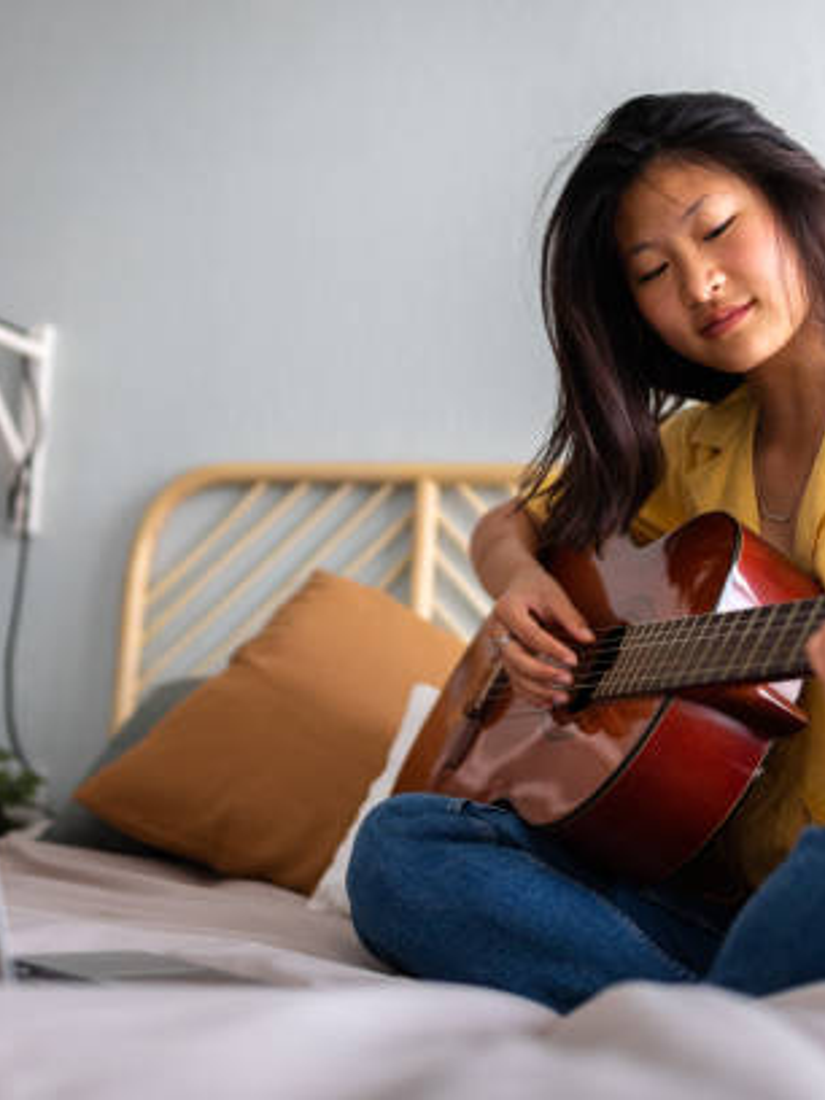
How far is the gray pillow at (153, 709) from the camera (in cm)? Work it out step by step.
Edges: (178, 679), (179, 866)
Actual size ≈ 24.9 cm
Size in the image = √((179 − 178)² + (866 − 679)²) = 187 px
Focal length ≈ 1400 px
Distance = focal length × actual size ÷ size in the image = 1400 × 24.9 ÷ 187 = 186.4 cm
